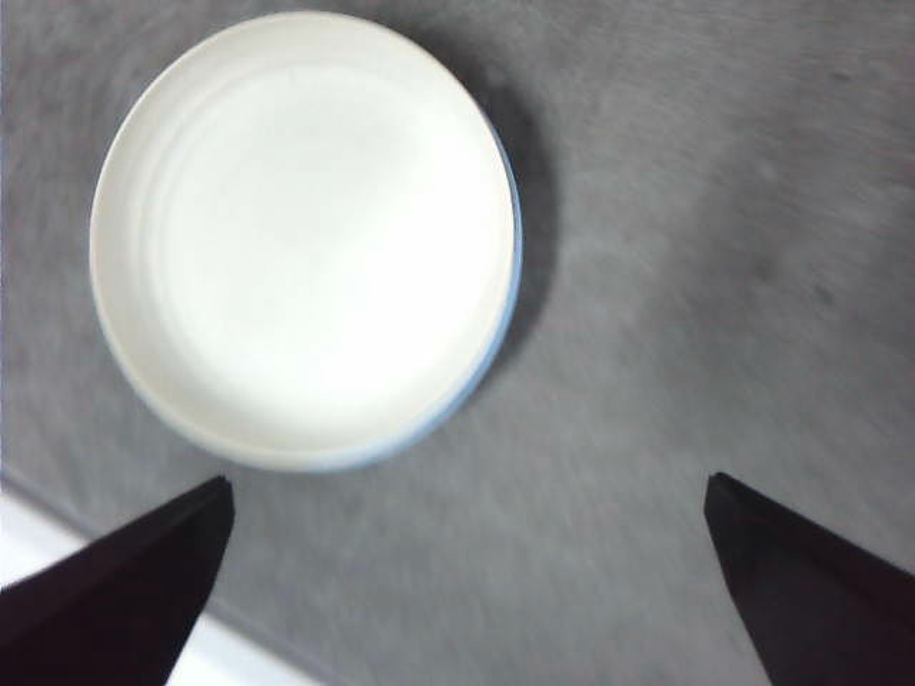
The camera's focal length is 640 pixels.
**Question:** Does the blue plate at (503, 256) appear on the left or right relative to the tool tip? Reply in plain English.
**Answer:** Right.

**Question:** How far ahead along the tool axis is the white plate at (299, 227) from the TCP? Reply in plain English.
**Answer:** Roughly 21.0 cm ahead of the tips.

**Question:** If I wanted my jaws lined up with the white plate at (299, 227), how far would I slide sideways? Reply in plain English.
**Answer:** From here, 8.3 cm left.

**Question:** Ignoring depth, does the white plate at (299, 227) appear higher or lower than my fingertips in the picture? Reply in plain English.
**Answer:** In the picture, the white plate at (299, 227) appears higher than the fingertips.

